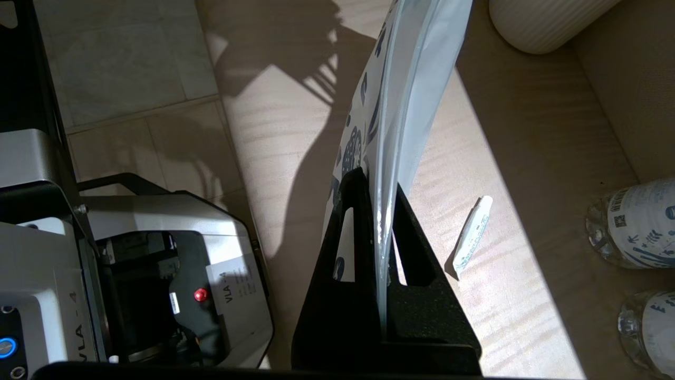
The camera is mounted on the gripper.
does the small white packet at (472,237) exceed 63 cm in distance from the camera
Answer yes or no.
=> No
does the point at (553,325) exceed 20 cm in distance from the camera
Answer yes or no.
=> Yes
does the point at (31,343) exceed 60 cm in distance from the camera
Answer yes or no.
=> No
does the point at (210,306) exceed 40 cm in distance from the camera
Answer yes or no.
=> Yes
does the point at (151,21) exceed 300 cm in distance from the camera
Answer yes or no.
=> No
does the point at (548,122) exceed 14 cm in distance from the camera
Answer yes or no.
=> Yes
